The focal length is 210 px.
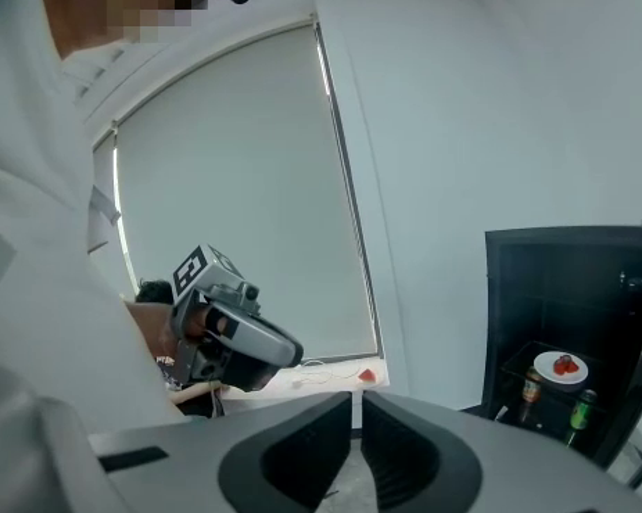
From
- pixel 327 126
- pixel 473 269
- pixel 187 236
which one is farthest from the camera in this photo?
pixel 187 236

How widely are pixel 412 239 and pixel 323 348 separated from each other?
0.75 meters

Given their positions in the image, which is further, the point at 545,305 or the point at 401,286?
the point at 401,286

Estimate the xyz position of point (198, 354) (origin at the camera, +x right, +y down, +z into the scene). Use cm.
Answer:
(-13.3, 9.7, 19.8)

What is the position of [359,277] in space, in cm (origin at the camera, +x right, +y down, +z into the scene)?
(19.0, 10.4, 101.7)

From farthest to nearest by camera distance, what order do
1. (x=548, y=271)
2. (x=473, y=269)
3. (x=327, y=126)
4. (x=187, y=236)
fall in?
(x=187, y=236), (x=327, y=126), (x=473, y=269), (x=548, y=271)

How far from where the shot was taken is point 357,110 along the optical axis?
0.83m

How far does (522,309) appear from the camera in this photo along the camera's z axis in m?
0.42

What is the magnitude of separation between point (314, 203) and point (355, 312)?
0.59 m

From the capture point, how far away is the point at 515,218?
70.1cm

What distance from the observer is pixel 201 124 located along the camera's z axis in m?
1.16

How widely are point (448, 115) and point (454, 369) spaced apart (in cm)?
121.3

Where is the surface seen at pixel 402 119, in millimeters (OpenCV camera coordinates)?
(319, -597, 793)

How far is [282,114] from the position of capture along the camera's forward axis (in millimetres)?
1048

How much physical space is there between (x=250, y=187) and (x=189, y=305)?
1.02 m

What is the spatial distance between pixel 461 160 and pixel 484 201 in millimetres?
207

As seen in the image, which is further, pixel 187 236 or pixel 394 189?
pixel 187 236

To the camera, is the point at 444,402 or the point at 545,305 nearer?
the point at 545,305

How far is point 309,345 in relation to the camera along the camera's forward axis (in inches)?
43.93

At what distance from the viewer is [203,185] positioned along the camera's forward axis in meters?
1.18

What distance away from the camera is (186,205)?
1.22 meters

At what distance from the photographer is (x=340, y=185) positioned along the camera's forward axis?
1007 millimetres

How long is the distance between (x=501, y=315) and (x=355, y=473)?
1.02 m
